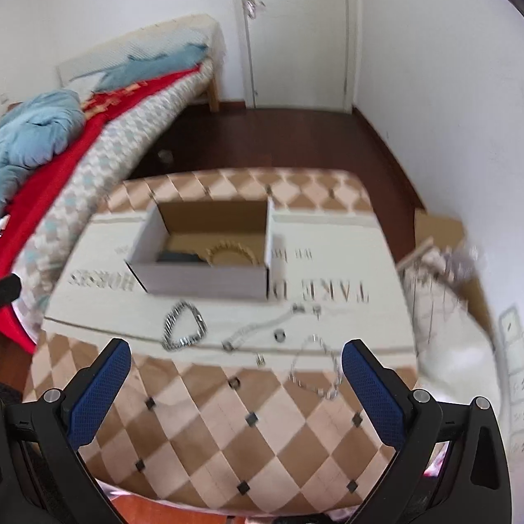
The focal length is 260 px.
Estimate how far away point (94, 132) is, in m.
0.679
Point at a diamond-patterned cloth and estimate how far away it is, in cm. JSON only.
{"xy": [218, 428], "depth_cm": 24.2}
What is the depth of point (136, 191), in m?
0.514
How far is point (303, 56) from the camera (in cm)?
144.1
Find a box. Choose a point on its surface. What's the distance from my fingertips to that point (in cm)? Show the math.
Where the fingertips would meet: pixel (238, 338), depth ≈ 12.9 cm
Box: pixel (174, 227), depth ≈ 40.7 cm
Forward = object depth - fingertip depth = 40.7 - 12.9 = 27.8 cm
Right of the fingertips ≈ -10.2 cm
Down from the fingertips ≈ -10.4 cm
Total distance = sqrt(forward^2 + right^2 + down^2) = sqrt(27.8^2 + (-10.2)^2 + (-10.4)^2) = 31.4 cm
